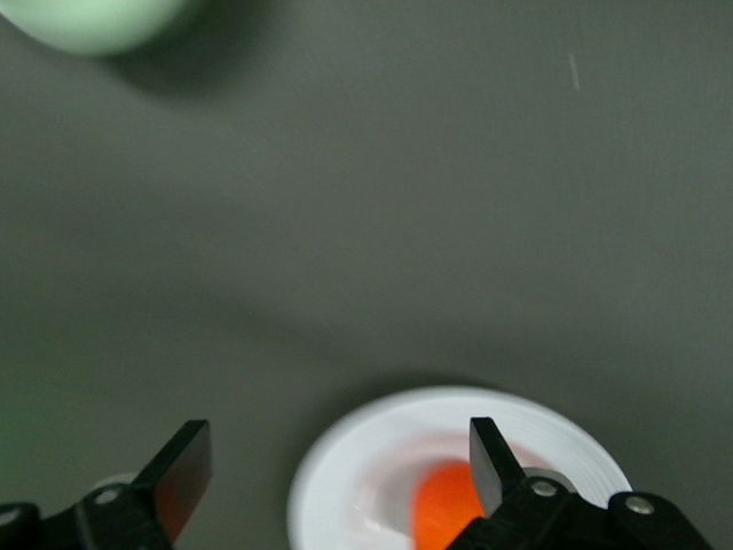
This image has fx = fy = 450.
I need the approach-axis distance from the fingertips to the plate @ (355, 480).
12.0 cm ahead.
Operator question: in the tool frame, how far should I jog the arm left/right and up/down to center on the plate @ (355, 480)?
It's 0.1 cm to the right and 8.1 cm down in the gripper's frame.
